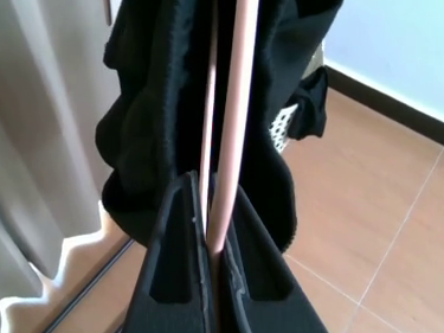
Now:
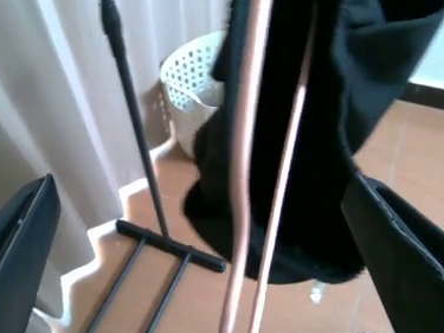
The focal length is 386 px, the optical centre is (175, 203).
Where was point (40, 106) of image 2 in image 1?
[83, 71]
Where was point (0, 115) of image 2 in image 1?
[42, 72]
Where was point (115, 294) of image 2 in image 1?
[111, 267]
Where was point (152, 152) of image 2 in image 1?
hidden
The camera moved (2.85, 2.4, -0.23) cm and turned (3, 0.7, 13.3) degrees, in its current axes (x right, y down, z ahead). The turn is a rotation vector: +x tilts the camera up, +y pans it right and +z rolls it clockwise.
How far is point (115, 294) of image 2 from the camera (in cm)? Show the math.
In image 1: (111, 267)
Lens distortion: small
With the camera's turn undone = (111, 267) rotated by (-3, -0.7, -13.3) degrees = (124, 302)
Parallax in x = 124 - 115 = 9 px, too small to triangulate
Estimated depth: about 119.1 cm
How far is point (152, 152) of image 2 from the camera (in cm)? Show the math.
In image 1: hidden, so can't triangulate
Estimated depth: about 143.8 cm
